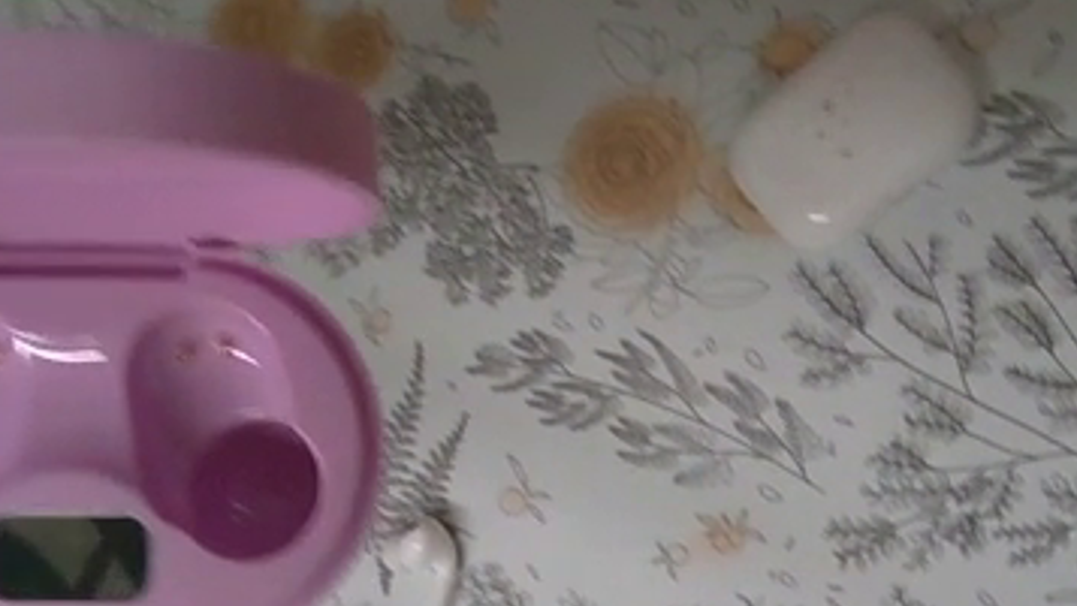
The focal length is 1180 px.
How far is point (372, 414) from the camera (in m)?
0.115
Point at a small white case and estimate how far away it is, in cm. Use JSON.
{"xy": [879, 116], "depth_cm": 29.4}
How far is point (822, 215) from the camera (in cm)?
30.4
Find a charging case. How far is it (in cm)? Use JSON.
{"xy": [79, 348], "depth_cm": 11.2}
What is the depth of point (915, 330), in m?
0.308
